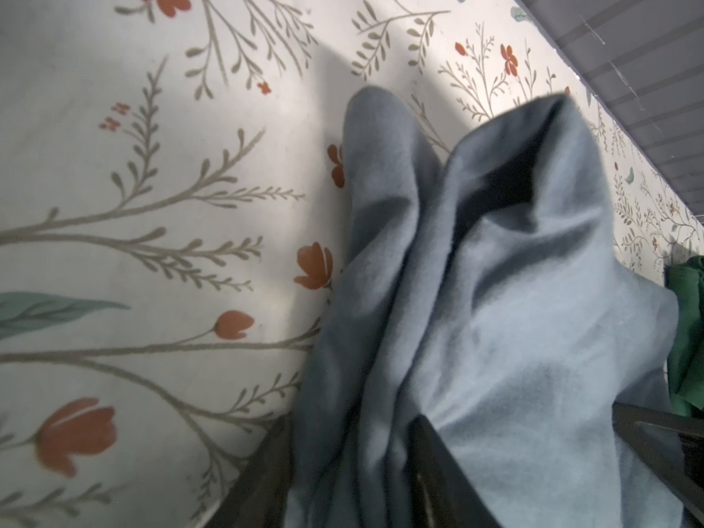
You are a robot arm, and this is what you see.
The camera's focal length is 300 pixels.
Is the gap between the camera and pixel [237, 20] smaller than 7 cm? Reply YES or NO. NO
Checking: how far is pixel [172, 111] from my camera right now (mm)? 84 mm
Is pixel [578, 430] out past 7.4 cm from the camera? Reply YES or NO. YES
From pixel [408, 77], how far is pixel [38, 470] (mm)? 173 mm
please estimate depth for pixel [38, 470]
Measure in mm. 67 mm
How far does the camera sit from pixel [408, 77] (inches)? 5.4 in
